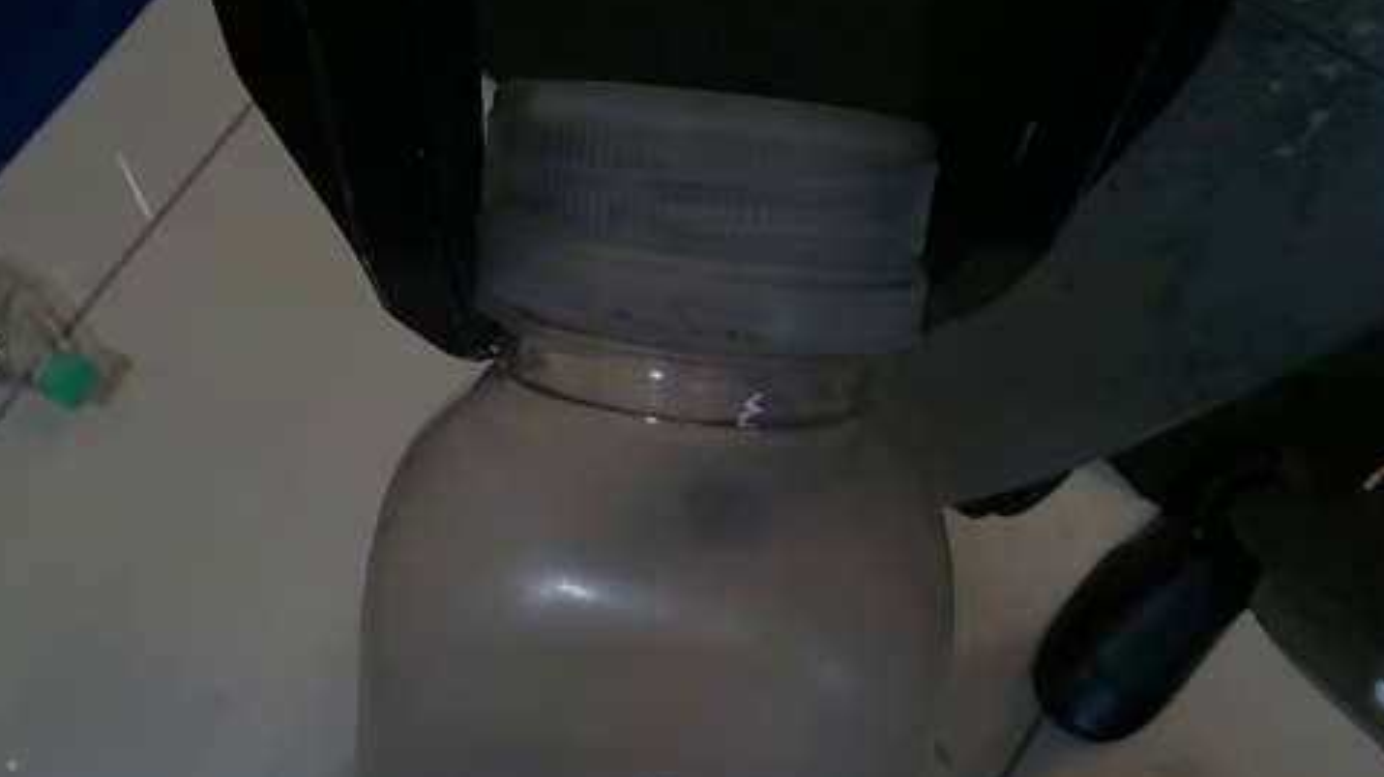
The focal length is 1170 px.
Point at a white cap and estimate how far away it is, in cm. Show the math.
Pixel: (686, 221)
Edge pixels: (486, 203), (922, 243)
Apparent size = sqrt((922 - 486)^2 + (243 - 203)^2) = 438 px
True size ≈ 3.2 cm
Distance = focal length * true size / apparent size = 1170 * 3.2 / 438 = 8.5 cm
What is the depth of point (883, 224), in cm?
8.1
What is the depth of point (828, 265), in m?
0.08
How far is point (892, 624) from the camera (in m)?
0.10
